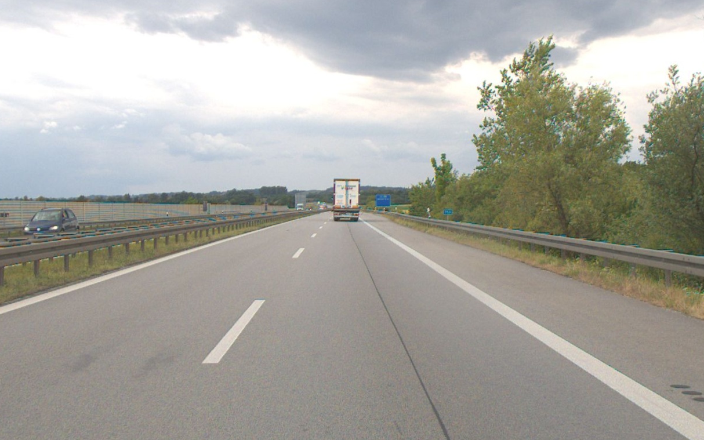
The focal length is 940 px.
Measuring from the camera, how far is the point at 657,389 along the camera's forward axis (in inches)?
307

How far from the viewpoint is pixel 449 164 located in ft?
246

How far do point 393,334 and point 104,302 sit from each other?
5424 mm

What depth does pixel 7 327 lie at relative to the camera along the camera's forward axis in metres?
11.3

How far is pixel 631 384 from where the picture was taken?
802cm

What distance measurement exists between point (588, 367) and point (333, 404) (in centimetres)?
294

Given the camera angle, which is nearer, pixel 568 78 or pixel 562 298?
pixel 562 298

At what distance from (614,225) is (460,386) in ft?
88.8

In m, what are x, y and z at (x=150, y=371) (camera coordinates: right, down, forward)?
(-1.80, 1.29, 8.41)

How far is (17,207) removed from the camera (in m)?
59.8

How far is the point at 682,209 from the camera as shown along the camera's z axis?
22240mm

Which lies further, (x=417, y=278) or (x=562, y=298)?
(x=417, y=278)

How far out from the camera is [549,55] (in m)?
48.4

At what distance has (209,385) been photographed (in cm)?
786

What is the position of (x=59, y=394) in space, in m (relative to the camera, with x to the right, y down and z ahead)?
(-2.35, 1.33, 7.54)

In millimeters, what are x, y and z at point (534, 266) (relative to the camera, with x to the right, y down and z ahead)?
(4537, 1106, 23214)

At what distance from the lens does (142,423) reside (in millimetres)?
6476

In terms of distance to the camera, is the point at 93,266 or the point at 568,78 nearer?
the point at 93,266

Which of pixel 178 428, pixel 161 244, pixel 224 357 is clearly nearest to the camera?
pixel 178 428

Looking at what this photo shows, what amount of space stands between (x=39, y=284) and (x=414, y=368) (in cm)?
1046

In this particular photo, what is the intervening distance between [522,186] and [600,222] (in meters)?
3.44

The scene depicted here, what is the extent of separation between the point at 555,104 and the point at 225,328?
93.3 feet

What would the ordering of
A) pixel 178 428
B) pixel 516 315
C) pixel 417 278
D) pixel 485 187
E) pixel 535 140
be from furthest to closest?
pixel 485 187, pixel 535 140, pixel 417 278, pixel 516 315, pixel 178 428
